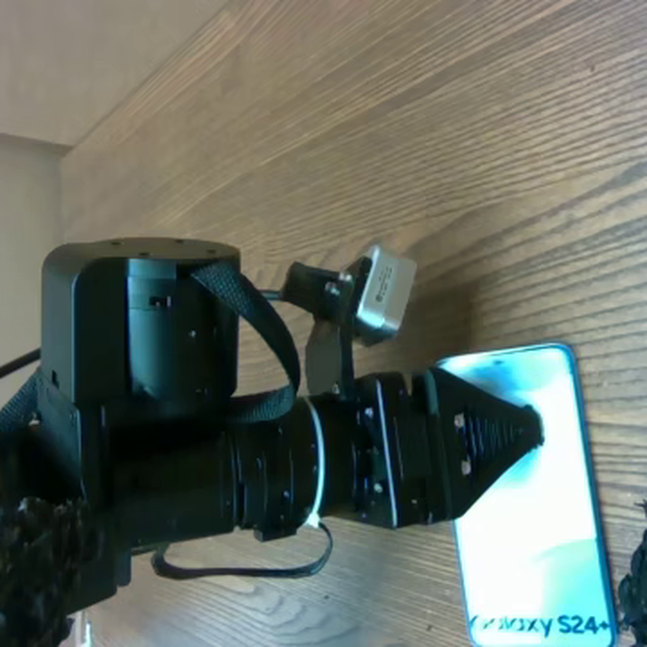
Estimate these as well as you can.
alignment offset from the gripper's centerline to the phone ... 9.2 cm to the right, then 17.3 cm down
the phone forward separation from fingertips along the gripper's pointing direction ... 17.3 cm
